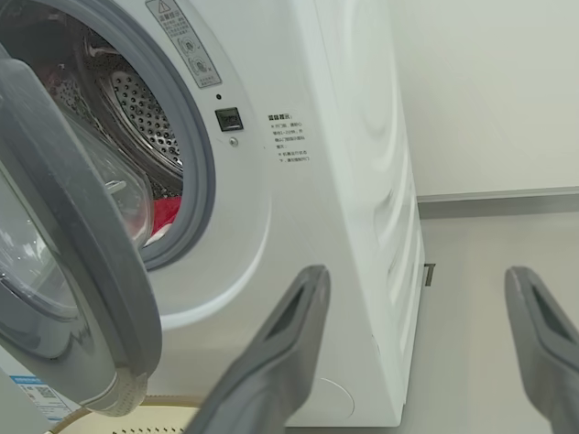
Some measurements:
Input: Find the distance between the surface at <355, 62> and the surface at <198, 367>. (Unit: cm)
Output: Somewhere around 41.2 cm.
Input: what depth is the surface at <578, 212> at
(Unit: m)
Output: 0.924 m or so.
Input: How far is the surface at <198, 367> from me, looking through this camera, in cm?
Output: Close to 58.8 cm.
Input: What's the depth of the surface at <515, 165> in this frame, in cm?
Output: It's roughly 88.9 cm from the lens.
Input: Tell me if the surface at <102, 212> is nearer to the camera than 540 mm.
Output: yep
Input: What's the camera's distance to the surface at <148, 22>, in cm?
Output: It's about 41.2 cm away.
